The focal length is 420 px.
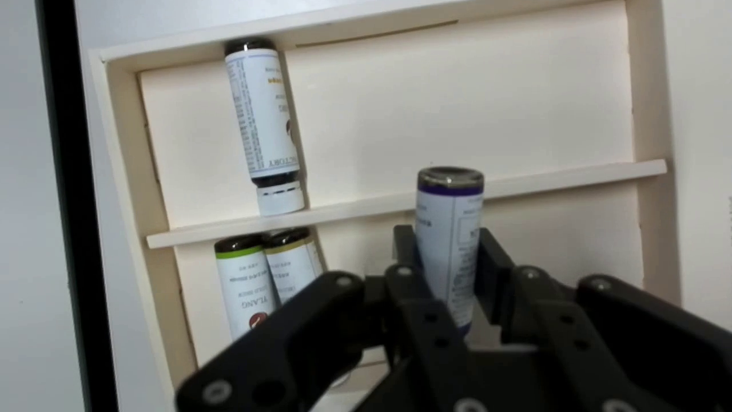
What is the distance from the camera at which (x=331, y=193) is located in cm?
21.9

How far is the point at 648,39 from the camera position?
0.639 ft

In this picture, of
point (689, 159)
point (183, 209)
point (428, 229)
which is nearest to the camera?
point (428, 229)

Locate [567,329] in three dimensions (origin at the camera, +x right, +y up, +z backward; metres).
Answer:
(0.044, -0.027, -0.093)

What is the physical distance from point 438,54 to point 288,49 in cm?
7.6

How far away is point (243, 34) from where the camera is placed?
188 millimetres

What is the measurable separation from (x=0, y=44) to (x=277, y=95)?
0.151 meters

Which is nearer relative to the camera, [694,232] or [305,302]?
[305,302]

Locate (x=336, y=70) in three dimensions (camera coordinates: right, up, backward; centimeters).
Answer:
(-1.6, 7.0, -21.3)

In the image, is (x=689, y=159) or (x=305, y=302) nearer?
(x=305, y=302)

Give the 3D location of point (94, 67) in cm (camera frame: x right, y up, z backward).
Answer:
(-12.4, 6.4, -18.9)

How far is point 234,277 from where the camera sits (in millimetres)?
200

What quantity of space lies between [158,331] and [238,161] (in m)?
0.091

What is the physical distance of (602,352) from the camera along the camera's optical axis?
0.284 ft

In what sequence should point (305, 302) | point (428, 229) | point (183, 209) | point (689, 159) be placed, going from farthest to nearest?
point (183, 209)
point (689, 159)
point (428, 229)
point (305, 302)

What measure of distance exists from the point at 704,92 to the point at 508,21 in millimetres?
93

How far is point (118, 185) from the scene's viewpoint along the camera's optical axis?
19.3 centimetres

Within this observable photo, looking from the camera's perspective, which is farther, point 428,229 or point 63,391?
point 63,391

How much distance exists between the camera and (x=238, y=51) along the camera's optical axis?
0.190 metres

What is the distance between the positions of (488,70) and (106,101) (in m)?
0.182

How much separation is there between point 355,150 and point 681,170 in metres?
0.152

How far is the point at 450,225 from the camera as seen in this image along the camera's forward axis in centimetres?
15.1

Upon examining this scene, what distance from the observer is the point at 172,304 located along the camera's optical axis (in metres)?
0.214
